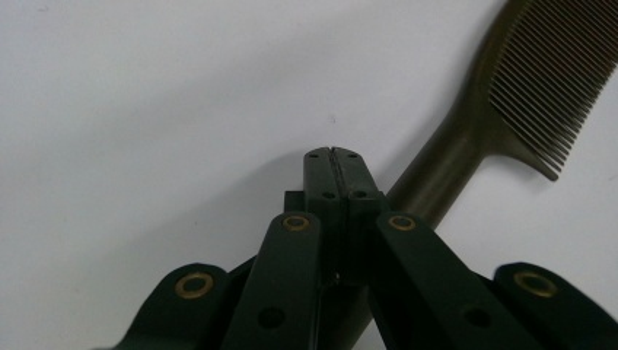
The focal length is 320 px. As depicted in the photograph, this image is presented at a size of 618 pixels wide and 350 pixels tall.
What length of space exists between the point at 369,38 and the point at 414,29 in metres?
0.020

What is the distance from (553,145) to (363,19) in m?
0.088

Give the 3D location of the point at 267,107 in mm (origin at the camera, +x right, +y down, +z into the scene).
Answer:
(-15, -25, 117)

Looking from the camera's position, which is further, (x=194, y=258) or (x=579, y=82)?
(x=579, y=82)

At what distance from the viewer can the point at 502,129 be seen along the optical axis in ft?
0.369

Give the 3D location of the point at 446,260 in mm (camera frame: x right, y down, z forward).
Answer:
(26, 16, 59)

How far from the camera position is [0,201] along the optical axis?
10.2cm

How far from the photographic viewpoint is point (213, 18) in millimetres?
122

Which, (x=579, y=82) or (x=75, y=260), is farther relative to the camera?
(x=579, y=82)

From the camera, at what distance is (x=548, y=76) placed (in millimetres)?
125

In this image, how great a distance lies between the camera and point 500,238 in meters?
0.115

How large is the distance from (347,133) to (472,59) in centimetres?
6.3

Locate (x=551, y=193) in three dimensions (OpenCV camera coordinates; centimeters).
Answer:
(9.3, 0.7, 12.0)

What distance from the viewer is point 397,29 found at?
128 millimetres

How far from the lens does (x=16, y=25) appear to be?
0.114m

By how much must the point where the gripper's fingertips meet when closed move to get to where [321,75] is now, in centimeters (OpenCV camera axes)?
(-0.5, -4.0, 1.0)

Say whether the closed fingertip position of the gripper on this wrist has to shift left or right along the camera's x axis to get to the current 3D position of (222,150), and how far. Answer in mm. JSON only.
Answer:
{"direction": "left", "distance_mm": 40}

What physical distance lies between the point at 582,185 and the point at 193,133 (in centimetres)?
14.9

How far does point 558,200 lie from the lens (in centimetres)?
12.0

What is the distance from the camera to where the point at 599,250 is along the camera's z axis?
117 millimetres

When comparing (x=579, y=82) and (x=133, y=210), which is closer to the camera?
(x=133, y=210)

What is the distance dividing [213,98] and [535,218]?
5.02 inches

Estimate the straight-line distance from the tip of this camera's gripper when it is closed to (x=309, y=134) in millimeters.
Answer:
20

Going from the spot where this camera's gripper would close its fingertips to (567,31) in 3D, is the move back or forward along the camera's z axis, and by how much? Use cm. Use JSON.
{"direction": "forward", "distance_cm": 2.0}
